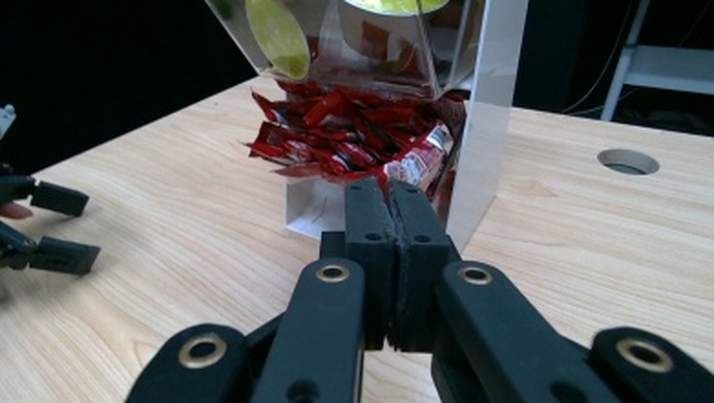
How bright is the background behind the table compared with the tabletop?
Much darker
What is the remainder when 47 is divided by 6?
The remainder is 5, because 6 times 7 is 42.
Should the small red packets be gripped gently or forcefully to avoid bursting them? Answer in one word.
Gently
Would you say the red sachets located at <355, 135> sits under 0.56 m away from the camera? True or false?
True
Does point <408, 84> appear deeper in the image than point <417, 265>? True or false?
True
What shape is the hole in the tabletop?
The hole in the tabletop is round.
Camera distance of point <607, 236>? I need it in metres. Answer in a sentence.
The camera sees point <607, 236> at a depth of 0.30 m.
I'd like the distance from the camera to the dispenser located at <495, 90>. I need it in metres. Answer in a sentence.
The dispenser located at <495, 90> is at a depth of 0.25 m.
